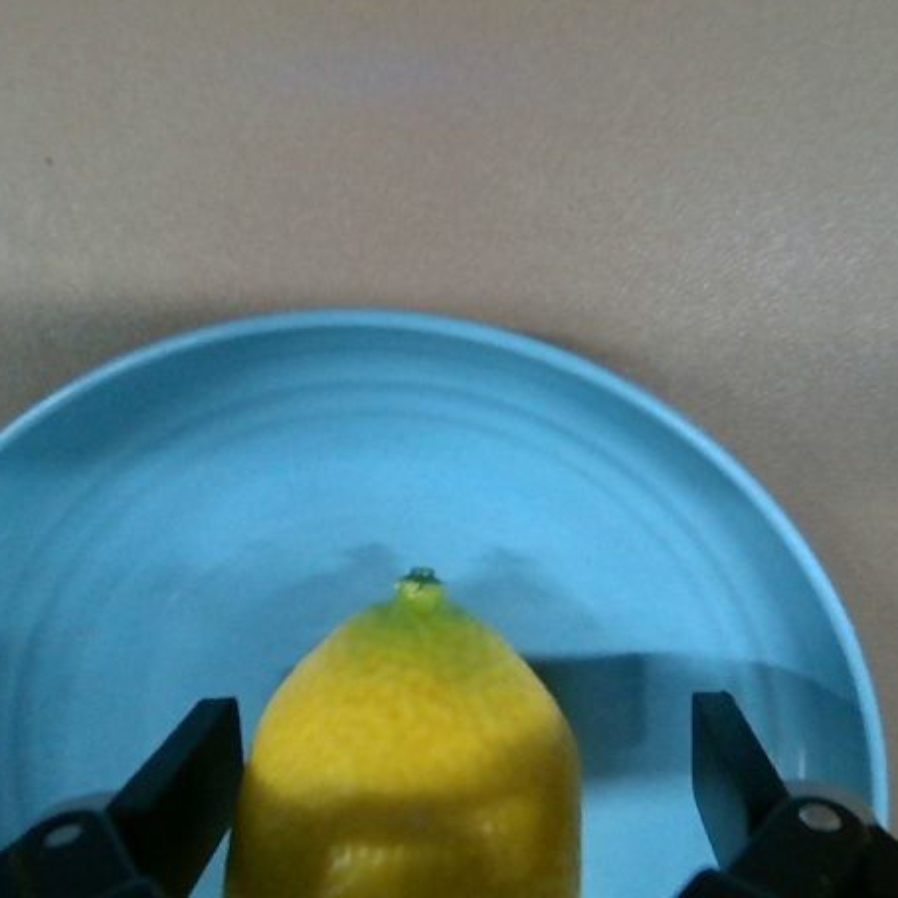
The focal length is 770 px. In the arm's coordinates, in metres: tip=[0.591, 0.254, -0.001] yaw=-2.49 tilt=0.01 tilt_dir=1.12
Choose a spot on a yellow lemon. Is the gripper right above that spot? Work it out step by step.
Yellow lemon: at (404, 758)
Spot straight below the gripper: (468, 702)
Error right in the image ≈ -0.005 m
Error up in the image ≈ 0.019 m, after correcting for the viewing angle (in raw pixels, the point is below the landing spot)
Image right, in the arm's axes = (cos(yaw), sin(yaw)) = (cos(-2.49), sin(-2.49)) = (-0.795, -0.606)
Image up, in the arm's axes = (-sin(yaw), cos(yaw)) = (0.606, -0.795)
Move = error right · image right + error up · image up = -0.005 · (-0.795, -0.606) + 0.019 · (0.606, -0.795) = (0.015, -0.012) m
Target = tip + move = (0.591, 0.254) + (0.015, -0.012) = (0.606, 0.242) m
Length of the move = √(0.015² + (-0.012)²) = 0.019 m
Lined up (within 0.02 m)? 0.019 < 0.02, so yes
